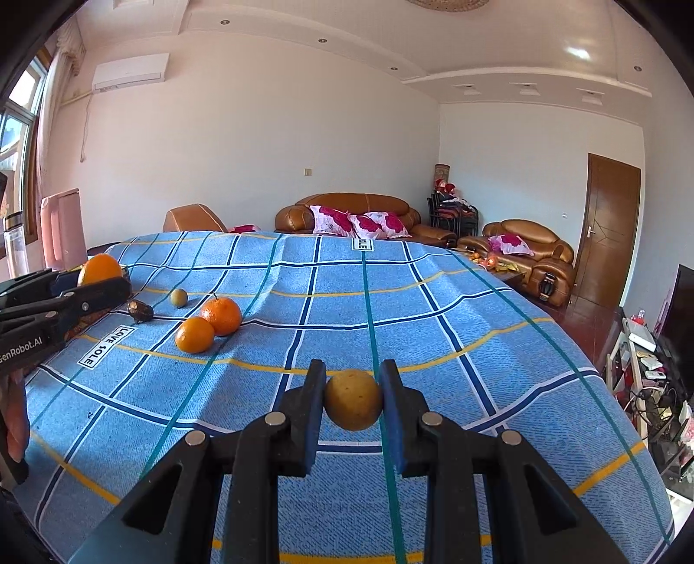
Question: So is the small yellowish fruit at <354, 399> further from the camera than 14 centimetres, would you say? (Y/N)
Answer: N

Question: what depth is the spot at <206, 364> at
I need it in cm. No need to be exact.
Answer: about 22 centimetres

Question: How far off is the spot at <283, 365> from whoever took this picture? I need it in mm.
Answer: about 232 millimetres

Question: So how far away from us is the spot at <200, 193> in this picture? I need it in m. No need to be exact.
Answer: about 2.19 metres

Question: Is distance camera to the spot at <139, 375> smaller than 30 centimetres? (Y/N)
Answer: Y

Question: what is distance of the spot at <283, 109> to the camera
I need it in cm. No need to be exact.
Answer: about 233 centimetres

